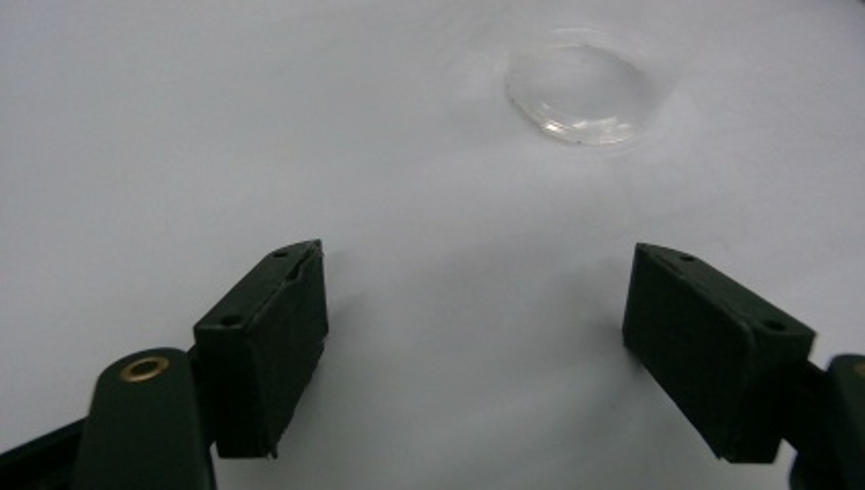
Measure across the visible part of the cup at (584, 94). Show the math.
True size ≈ 4.8 cm
Edges: (506, 94), (651, 94)
Size in the image = 651 - 506 = 145 px
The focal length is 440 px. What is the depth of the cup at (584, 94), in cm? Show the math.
Depth = focal length * true size / size in the image = 440 * 4.8 / 145 = 14.6 cm
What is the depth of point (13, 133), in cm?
13.8
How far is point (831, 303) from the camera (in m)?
0.109
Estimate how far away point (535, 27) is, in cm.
16.3
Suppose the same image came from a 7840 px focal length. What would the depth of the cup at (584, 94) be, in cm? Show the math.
Depth = focal length * true size / size in the image = 7840 * 4.8 / 145 = 259.5 cm
